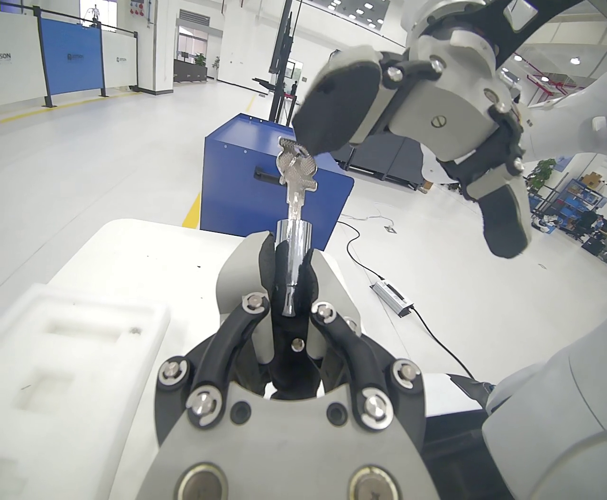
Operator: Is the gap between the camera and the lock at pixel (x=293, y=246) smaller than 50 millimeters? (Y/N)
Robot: N
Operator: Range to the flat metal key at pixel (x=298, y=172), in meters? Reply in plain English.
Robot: The flat metal key at pixel (x=298, y=172) appears at a camera distance of 0.135 meters.
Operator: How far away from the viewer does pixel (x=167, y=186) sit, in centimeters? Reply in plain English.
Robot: Pixel (x=167, y=186) lies at roughly 192.8 centimeters from the camera.
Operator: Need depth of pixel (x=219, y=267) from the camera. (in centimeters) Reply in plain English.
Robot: Along the camera's viewing axis, pixel (x=219, y=267) is 51.4 centimeters out.
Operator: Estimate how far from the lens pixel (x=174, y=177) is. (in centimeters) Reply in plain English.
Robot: The estimated depth of pixel (x=174, y=177) from the camera is 209.7 centimeters.
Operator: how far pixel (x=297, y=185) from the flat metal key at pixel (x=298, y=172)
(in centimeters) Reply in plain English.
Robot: A string stretched from pixel (x=297, y=185) to the flat metal key at pixel (x=298, y=172) would measure 0.8 centimeters.
